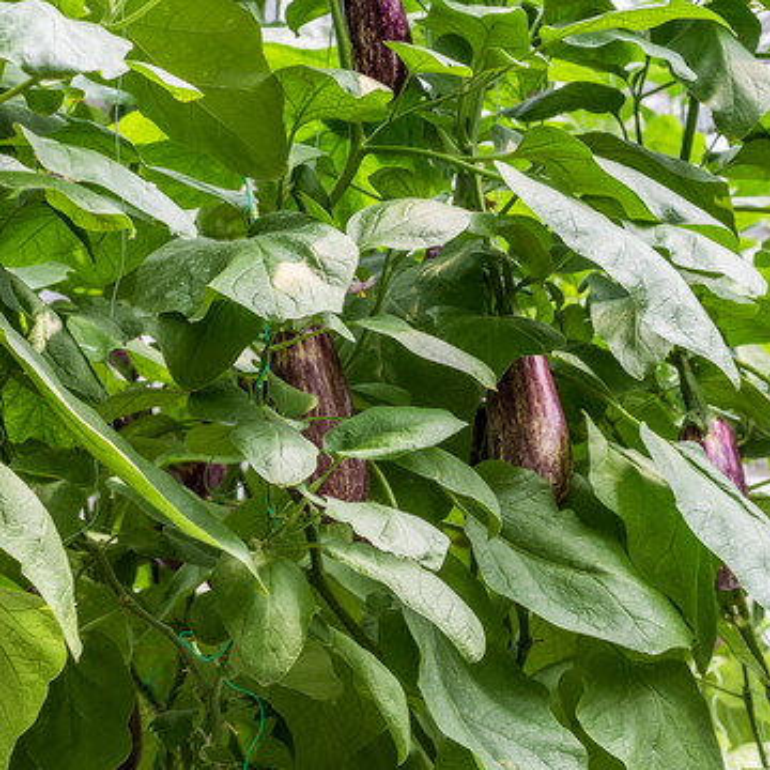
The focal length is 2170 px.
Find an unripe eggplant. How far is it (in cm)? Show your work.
Location: (330, 403)
Edges: (302, 339), (351, 501)
Size in the image = sqrt((351 - 302)^2 + (501 - 339)^2) = 169 px
Actual size: about 13.5 cm
Depth = focal length * actual size / size in the image = 2170 * 13.5 / 169 = 173.3 cm
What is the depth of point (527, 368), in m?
1.840
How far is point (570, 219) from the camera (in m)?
1.648
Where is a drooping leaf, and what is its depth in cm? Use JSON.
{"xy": [749, 546], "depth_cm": 170.0}
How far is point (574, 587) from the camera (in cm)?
176.1
